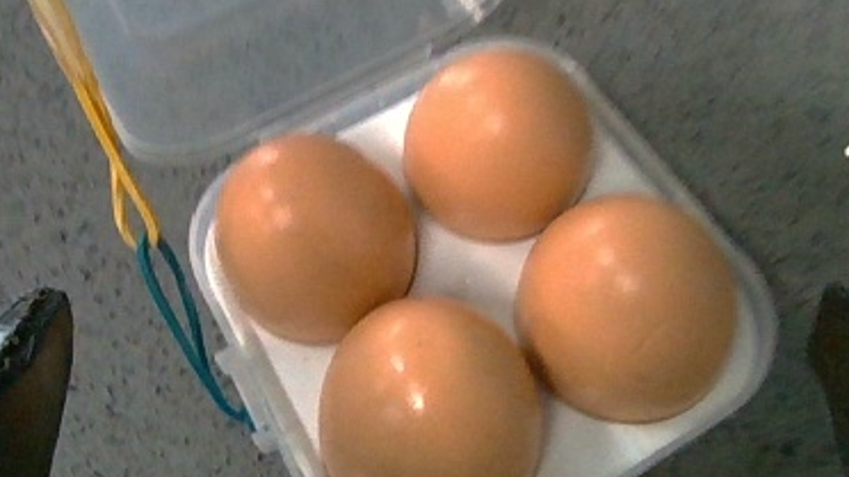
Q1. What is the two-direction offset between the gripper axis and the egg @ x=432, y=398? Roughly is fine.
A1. right by 1 centimetre, down by 5 centimetres

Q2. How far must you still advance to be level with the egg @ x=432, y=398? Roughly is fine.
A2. around 3 centimetres

